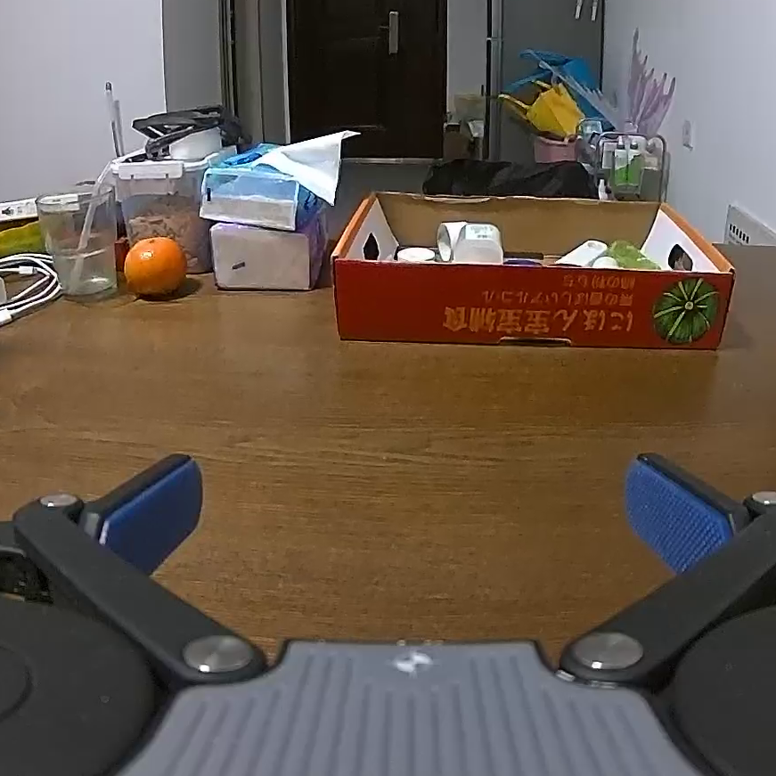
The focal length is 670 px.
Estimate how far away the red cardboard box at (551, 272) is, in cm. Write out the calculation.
True span ≈ 33.2 cm
Edges: (332, 265), (734, 278)
Span in pixels = √((734 - 332)² + (278 - 265)²) = 402 px
Depth = focal length · true span / span in pixels = 670 · 33.2 / 402 = 55.3 cm
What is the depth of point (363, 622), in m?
0.29
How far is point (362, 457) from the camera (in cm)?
40.9
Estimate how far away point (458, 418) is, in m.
0.45
